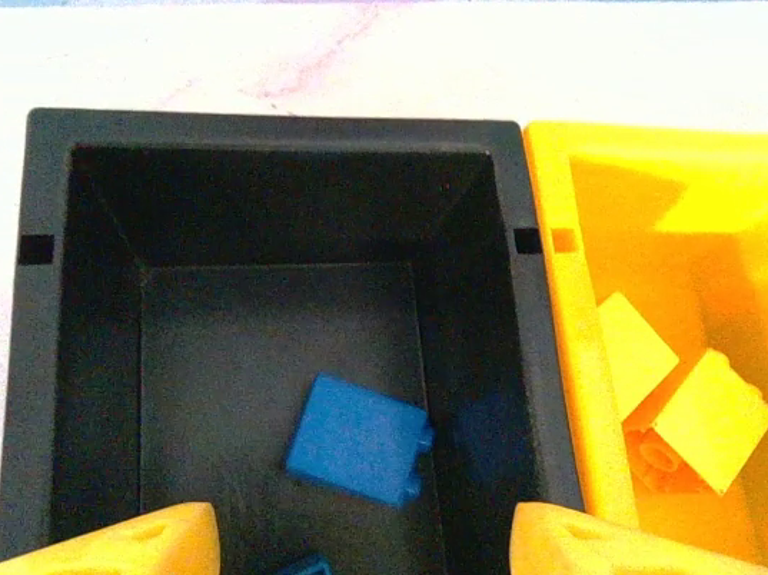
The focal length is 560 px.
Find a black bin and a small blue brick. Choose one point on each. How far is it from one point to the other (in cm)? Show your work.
Black bin: at (212, 259), depth ≈ 19.3 cm
Small blue brick: at (361, 438), depth ≈ 17.7 cm
Gap across the image ≈ 7.7 cm
Depth gap = 19.3 - 17.7 = 1.6 cm
Straight-line distance = sqrt(gap across the image^2 + depth gap^2) = sqrt(7.7^2 + 1.6^2) = 7.9 cm
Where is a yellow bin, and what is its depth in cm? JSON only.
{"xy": [701, 226], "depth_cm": 20.2}
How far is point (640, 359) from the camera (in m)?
0.184
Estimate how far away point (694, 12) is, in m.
0.283
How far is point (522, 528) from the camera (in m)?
0.087
